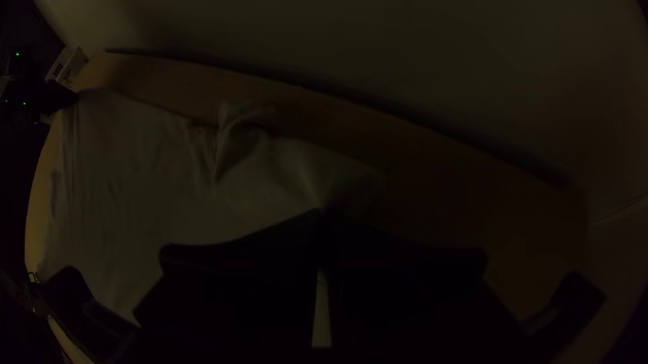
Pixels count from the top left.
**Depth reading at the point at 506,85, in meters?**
0.149 m

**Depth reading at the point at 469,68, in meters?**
0.158 m

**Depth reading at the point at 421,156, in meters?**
0.214 m

